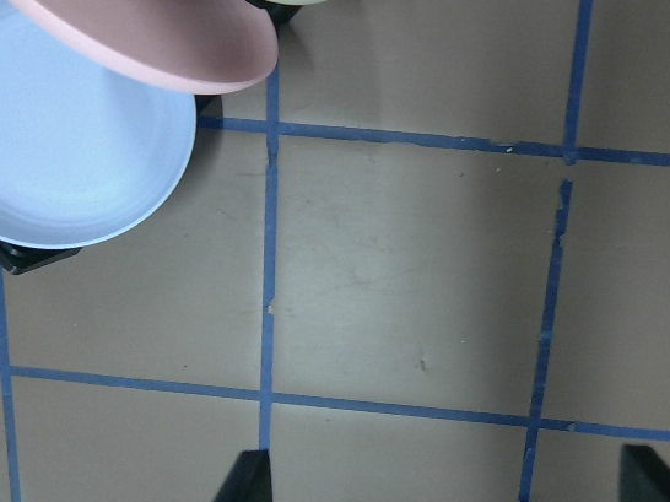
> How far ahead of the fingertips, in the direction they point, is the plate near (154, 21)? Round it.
I'd say 19 centimeters.
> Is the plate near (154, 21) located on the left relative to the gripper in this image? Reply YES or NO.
YES
